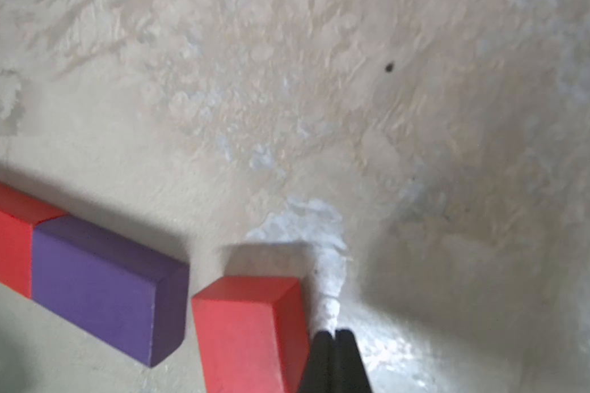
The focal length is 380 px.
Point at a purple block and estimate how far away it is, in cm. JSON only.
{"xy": [105, 282], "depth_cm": 12.9}
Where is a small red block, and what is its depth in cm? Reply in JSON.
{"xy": [248, 310], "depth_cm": 10.7}
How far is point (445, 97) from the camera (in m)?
0.095
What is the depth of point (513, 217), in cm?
9.2
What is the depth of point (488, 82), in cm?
9.1
